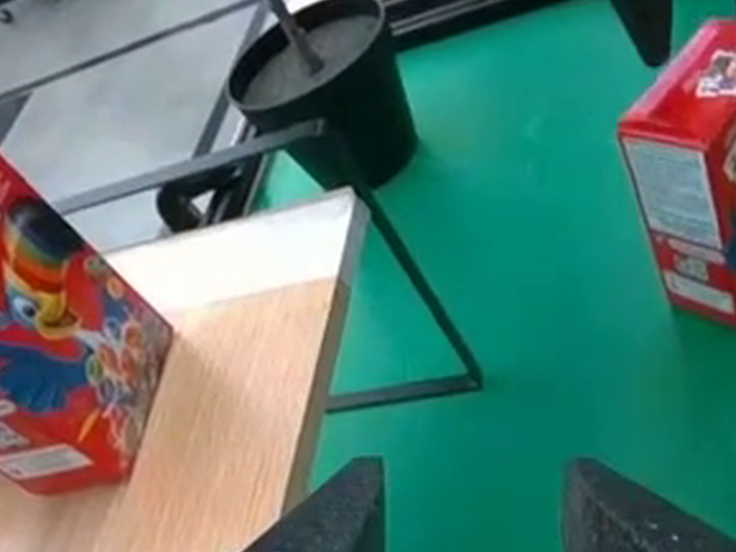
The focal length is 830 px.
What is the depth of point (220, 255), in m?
0.353
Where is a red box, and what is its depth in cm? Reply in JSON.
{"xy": [716, 125], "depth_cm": 31.3}
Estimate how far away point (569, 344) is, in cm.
43.3
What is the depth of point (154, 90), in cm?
291.0
